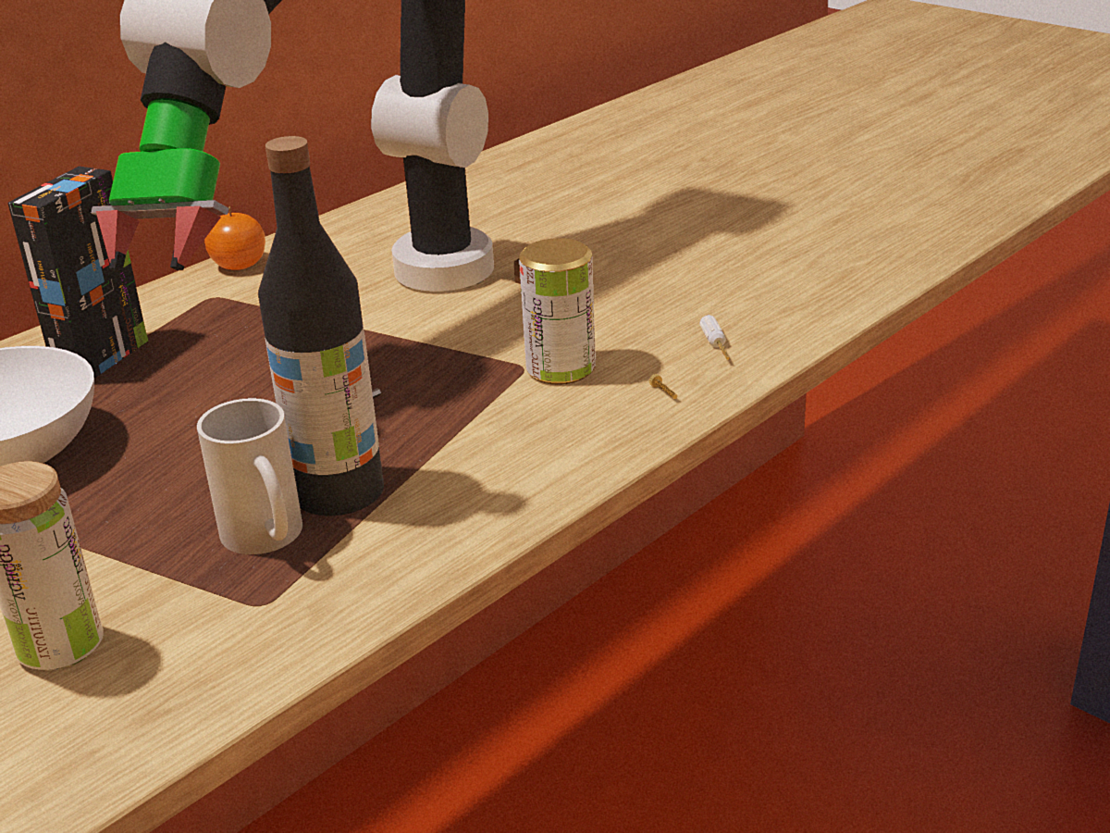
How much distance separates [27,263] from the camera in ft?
4.203

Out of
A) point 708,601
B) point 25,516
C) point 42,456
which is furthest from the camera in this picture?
point 708,601

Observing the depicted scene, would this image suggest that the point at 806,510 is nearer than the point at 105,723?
No

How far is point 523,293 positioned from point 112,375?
0.414m

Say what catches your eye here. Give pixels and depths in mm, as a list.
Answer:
- box (77, 270): 1294 mm
- bottle (317, 347): 1047 mm

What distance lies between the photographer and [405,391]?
1.295m

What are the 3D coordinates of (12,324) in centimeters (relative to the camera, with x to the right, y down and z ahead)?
(-60.4, -10.2, 154.8)

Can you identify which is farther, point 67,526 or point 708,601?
point 708,601

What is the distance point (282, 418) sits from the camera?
1.060 metres

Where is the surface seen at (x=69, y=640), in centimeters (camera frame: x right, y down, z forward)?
(-33.7, 15.5, 96.6)

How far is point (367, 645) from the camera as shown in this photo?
0.987 metres

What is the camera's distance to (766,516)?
8.940ft

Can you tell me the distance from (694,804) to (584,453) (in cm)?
107.7

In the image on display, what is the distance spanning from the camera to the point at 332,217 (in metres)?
1.663

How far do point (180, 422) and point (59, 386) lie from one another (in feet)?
0.383

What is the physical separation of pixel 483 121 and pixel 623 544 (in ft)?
4.276

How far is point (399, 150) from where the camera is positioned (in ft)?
4.667

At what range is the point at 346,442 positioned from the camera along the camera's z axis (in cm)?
109.6
